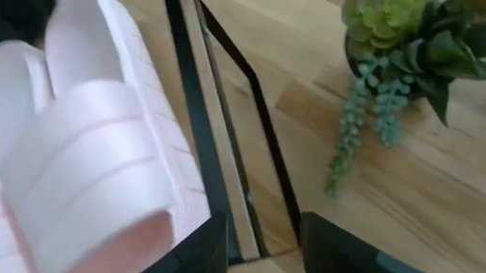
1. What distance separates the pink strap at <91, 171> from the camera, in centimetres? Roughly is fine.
Roughly 15 centimeters
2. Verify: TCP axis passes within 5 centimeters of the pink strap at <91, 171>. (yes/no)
No
